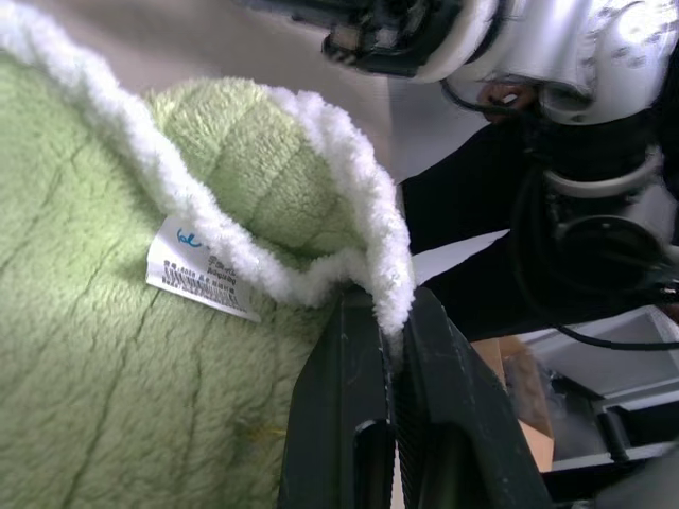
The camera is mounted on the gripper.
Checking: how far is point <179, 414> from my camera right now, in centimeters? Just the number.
8.1
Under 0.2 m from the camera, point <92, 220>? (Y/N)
Y.
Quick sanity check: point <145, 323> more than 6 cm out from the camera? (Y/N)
Y.
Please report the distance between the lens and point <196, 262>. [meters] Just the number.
0.090
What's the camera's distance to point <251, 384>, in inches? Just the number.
3.4
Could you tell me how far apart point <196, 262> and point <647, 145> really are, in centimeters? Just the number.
24.1
